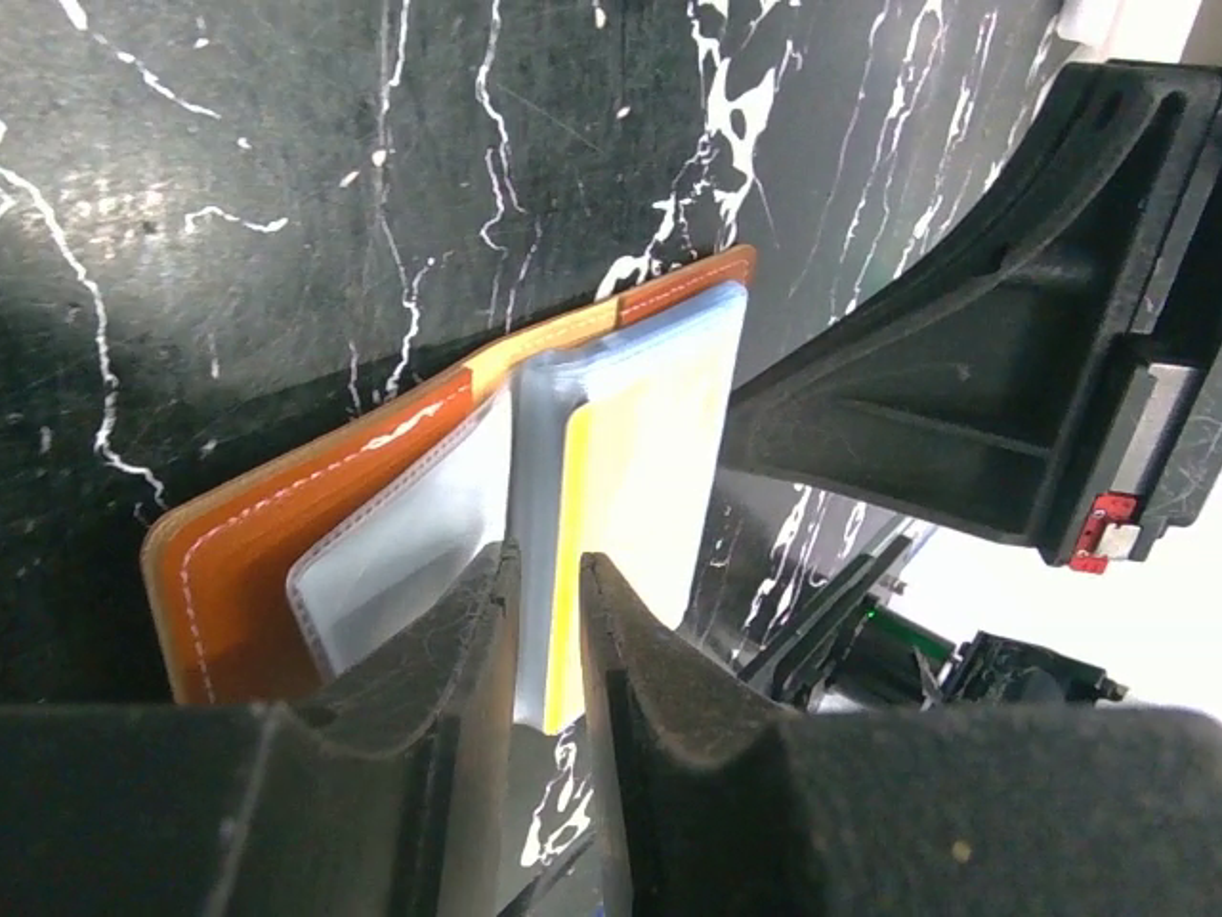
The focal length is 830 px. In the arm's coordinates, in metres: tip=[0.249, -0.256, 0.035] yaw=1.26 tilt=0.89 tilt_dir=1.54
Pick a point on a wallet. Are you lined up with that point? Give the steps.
Wallet: pixel (226, 543)
Where the gripper would land, going straight down: (498, 537)
Error right in the picture: about -0.050 m
Error up in the picture: about 0.033 m
Picture right, in the arm's axes = (cos(yaw), sin(yaw)) = (cos(1.26), sin(1.26)) = (0.306, 0.952)
Picture up, in the arm's axes = (-sin(yaw), cos(yaw)) = (-0.952, 0.306)
Move = error right * picture right + error up * picture up = -0.050 * (0.306, 0.952) + 0.033 * (-0.952, 0.306) = (-0.047, -0.038) m
Goal = tip + move = (0.249, -0.256) + (-0.047, -0.038) = (0.202, -0.294) m
Distance to move = sqrt((-0.047)^2 + (-0.038)^2) = 0.060 m
Lined up (within 0.02 m)? 0.060 >= 0.02, so no
